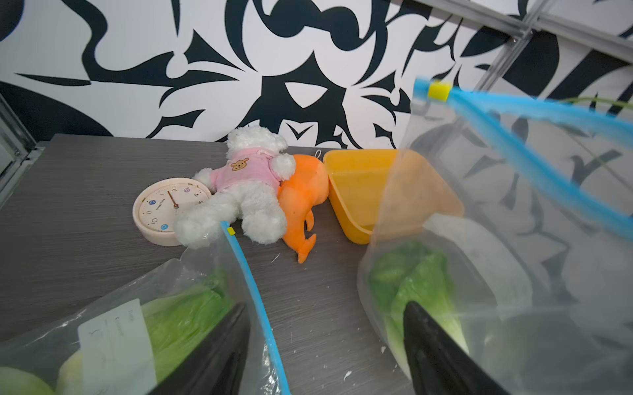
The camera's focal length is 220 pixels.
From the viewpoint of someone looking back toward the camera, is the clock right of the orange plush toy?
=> yes
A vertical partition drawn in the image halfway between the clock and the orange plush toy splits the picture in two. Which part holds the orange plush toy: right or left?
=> right
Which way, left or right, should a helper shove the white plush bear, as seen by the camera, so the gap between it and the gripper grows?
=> left
